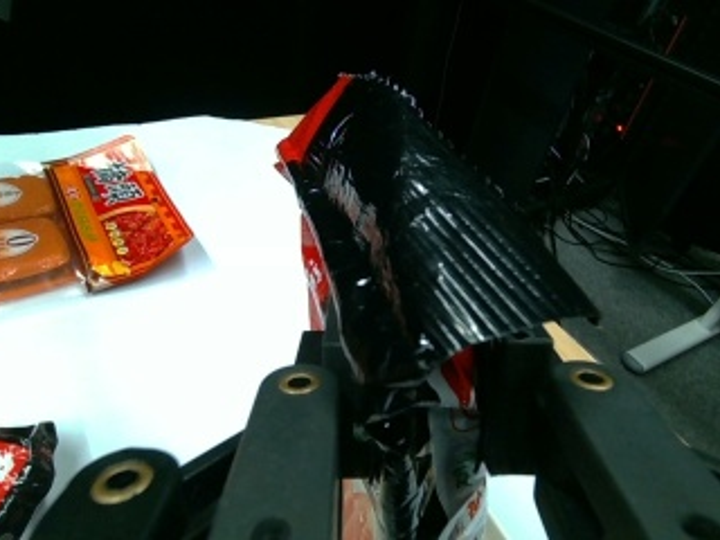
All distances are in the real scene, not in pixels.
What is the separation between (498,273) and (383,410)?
2.7 centimetres

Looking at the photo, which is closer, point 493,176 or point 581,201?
point 493,176

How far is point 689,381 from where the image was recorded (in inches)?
52.78

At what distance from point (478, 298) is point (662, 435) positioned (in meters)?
0.028

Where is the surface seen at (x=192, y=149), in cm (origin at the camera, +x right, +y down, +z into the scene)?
(-18.5, -13.3, 54.3)

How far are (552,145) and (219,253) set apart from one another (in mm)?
1452

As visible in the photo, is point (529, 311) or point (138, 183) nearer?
point (529, 311)

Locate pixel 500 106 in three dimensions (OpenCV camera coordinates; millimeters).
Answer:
(442, -512, 1518)

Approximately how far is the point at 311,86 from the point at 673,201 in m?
1.118

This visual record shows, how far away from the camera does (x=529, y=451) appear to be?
3.16 inches

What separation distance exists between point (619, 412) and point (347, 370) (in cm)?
3.9

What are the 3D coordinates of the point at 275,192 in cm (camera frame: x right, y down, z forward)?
(-8.7, -8.1, 51.1)

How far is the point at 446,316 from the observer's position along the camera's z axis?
6.8cm

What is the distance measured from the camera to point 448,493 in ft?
0.275

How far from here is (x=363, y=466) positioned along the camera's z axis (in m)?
0.080

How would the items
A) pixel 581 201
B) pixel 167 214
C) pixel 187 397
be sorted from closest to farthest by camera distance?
1. pixel 187 397
2. pixel 167 214
3. pixel 581 201

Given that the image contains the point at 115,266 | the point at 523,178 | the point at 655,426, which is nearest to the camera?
the point at 655,426

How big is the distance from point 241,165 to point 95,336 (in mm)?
259

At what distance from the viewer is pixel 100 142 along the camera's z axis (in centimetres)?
52.1

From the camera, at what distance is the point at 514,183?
65.24 inches

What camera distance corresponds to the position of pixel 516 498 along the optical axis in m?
0.302

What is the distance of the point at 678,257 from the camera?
5.848ft

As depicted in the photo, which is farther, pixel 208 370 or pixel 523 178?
pixel 523 178
